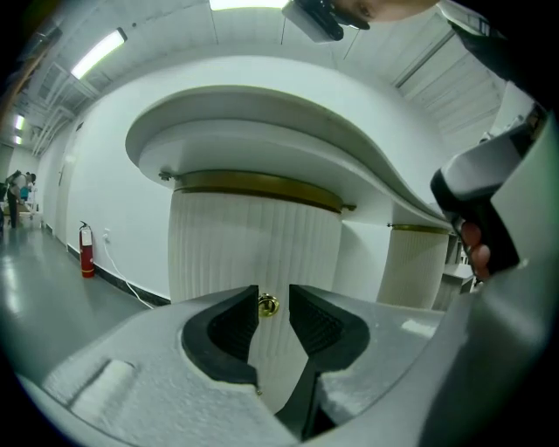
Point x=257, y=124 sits 0.084 metres from the camera.
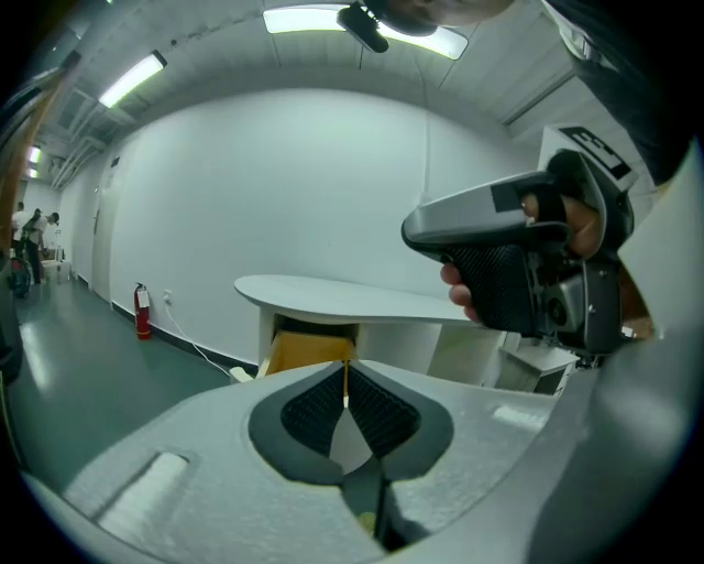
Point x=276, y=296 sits 0.380 metres from the camera.
